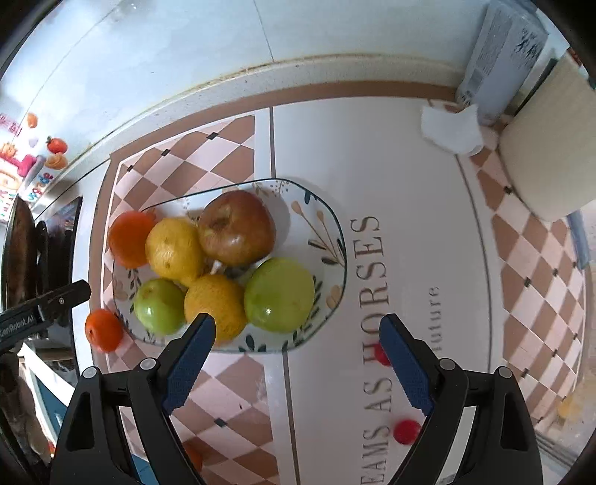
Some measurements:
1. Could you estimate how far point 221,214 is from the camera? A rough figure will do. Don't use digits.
seven inches
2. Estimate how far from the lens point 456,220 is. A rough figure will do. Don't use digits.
eight inches
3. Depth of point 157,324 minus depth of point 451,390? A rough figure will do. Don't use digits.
five inches
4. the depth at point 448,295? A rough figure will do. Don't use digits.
eight inches
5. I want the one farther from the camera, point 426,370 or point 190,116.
point 190,116
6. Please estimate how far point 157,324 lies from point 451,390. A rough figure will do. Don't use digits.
nine inches
